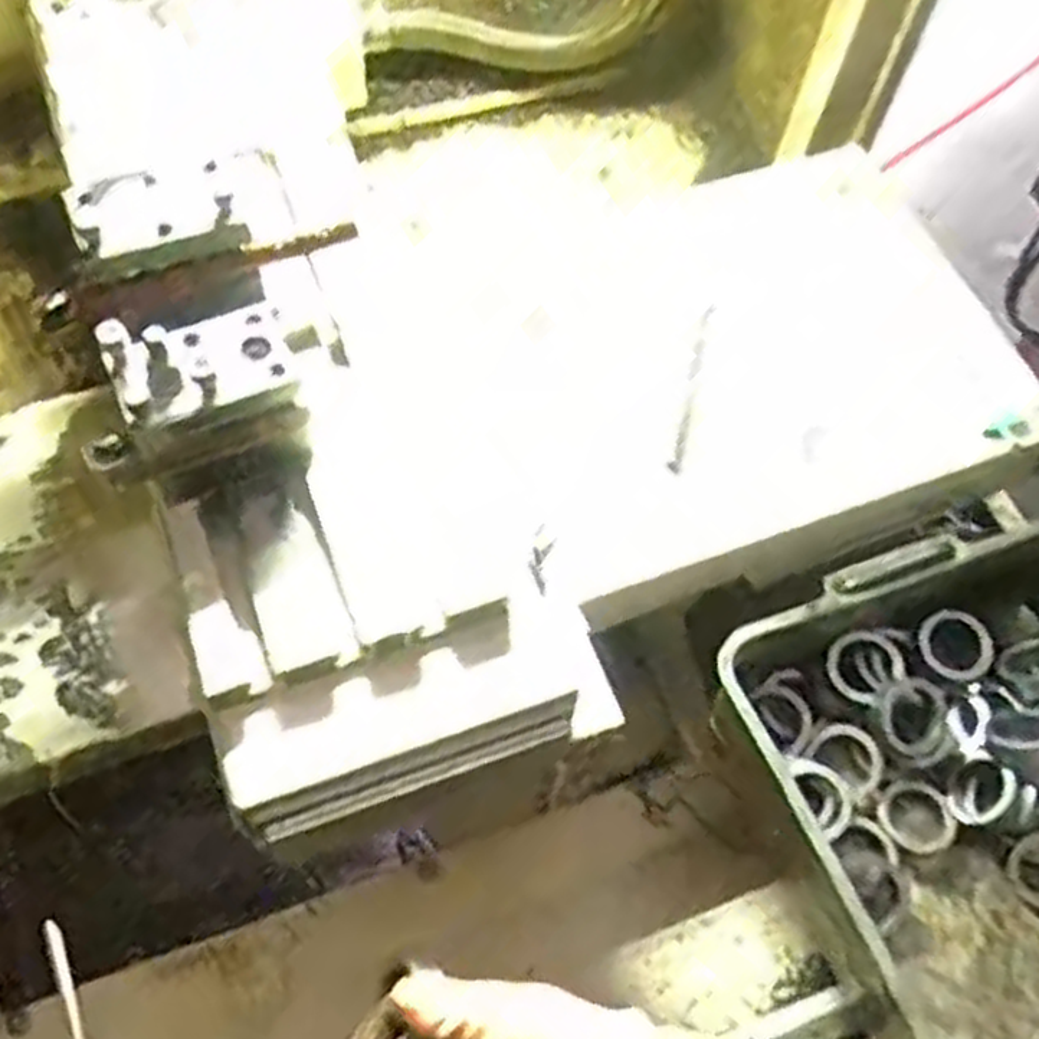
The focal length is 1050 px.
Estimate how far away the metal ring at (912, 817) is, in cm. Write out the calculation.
Edges: (877, 821), (957, 821)
Real size ≈ 5.6 cm
Size in pixels = 957 - 877 = 80 px
Distance = focal length × real size / size in pixels = 1050 × 5.6 / 80 = 73.5 cm
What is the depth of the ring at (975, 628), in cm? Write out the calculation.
Edges: (917, 645), (993, 645)
Real size ≈ 5.5 cm
Size in pixels = 993 - 917 = 76 px
Distance = focal length × real size / size in pixels = 1050 × 5.5 / 76 = 76.0 cm
